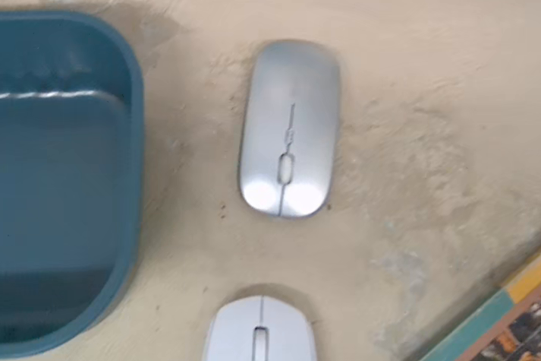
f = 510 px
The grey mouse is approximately 0.06m in width.
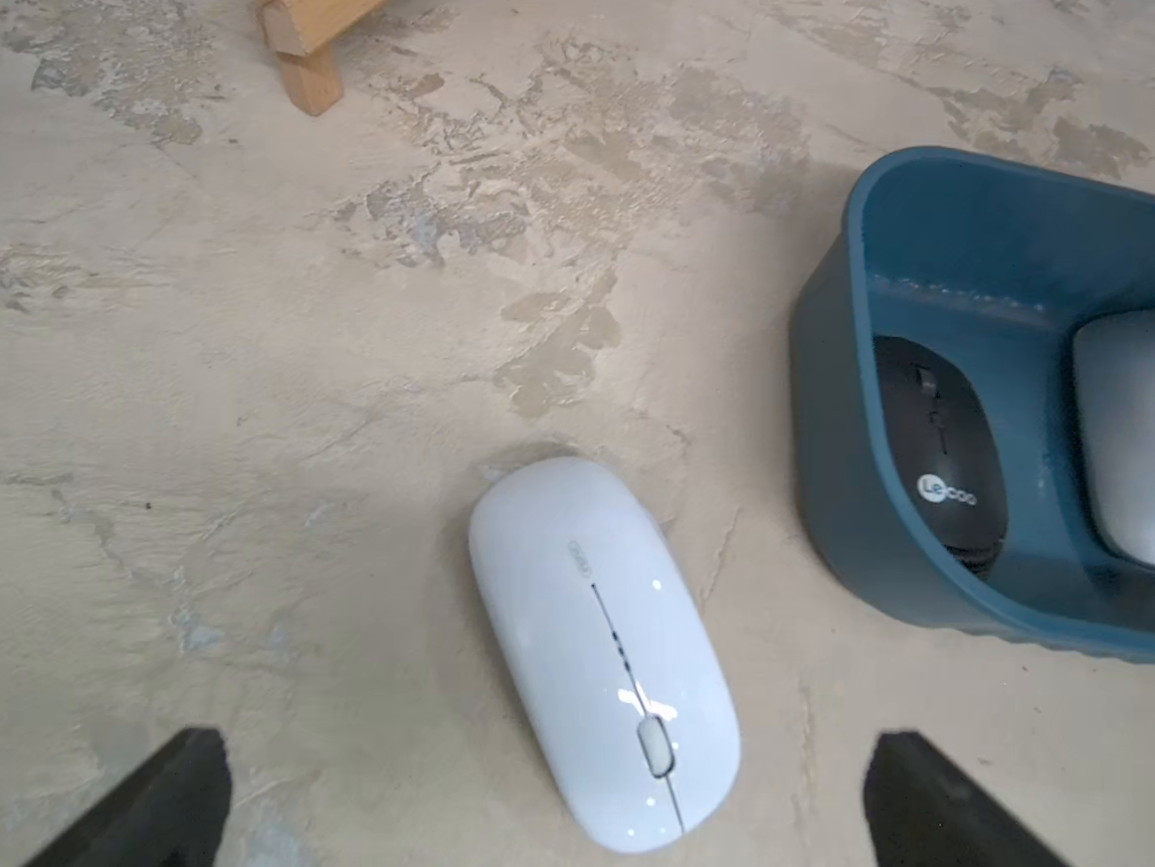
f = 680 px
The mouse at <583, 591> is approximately 0.06m in width.
